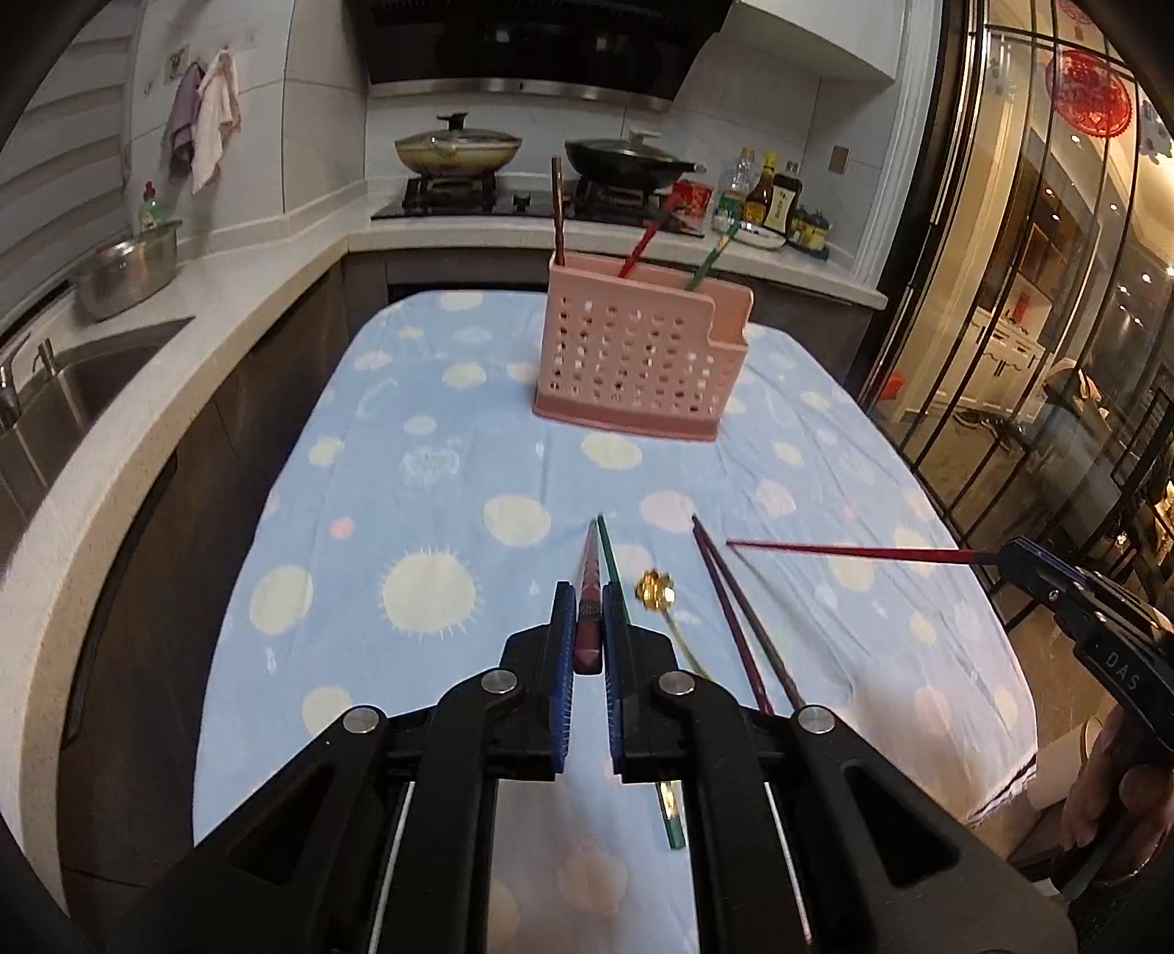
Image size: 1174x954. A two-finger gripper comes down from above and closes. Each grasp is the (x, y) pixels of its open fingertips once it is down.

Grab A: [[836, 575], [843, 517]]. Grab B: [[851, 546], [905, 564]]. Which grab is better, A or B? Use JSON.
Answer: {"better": "B", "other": "misses"}

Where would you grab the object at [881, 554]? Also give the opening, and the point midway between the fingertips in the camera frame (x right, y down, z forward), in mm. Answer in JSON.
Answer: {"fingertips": [[884, 601], [888, 541]], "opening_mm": 52, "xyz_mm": [177, 55, 221]}

